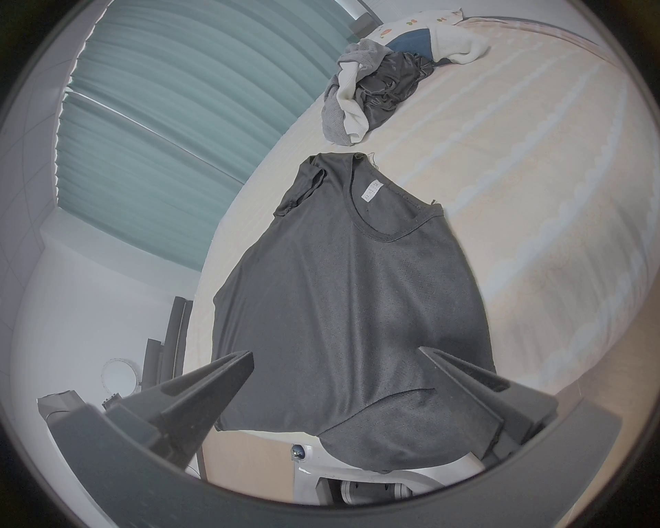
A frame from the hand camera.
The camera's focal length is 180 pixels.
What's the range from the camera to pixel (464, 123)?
I'd estimate 6.2 inches.

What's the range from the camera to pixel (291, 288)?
I'd estimate 10.6 inches.

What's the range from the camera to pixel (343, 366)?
I'd estimate 6.3 inches.

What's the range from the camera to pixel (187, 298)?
I'd estimate 80.0 inches.

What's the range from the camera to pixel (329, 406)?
I'd estimate 5.9 inches.

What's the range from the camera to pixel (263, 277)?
I'd estimate 13.8 inches.

